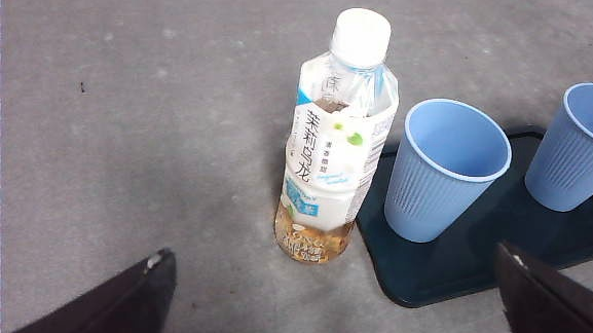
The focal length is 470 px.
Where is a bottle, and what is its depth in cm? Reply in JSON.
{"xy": [345, 108], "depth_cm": 26.0}
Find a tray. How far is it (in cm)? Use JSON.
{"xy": [418, 274], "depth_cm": 38.5}
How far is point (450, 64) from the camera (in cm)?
59.6
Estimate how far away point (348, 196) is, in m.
0.314
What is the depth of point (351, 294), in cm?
36.9
